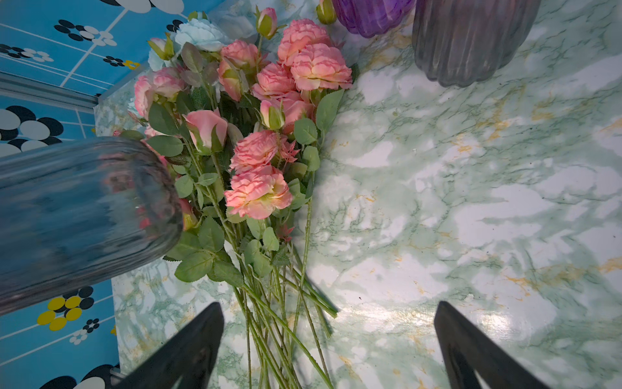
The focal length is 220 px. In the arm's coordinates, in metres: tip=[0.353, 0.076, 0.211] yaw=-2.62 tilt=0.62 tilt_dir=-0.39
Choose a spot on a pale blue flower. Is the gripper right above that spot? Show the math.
Pale blue flower: at (197, 31)
Where the gripper would land: (387, 235)
Gap right in the image ≈ -0.216 m
Gap up in the image ≈ 0.236 m
Image right, in the arm's axes = (cos(yaw), sin(yaw)) = (cos(-2.62), sin(-2.62)) = (-0.867, -0.498)
Image up, in the arm's axes = (-sin(yaw), cos(yaw)) = (0.498, -0.867)
Move = gap right × image right + gap up × image up = -0.216 × (-0.867, -0.498) + 0.236 × (0.498, -0.867) = (0.305, -0.097) m
Goal = tip + move = (0.353, 0.076) + (0.305, -0.097) = (0.658, -0.021) m
Length of the move = √(0.305² + (-0.097)²) = 0.320 m
Lined up (within 0.02 m)? 0.320 ≥ 0.02, so no
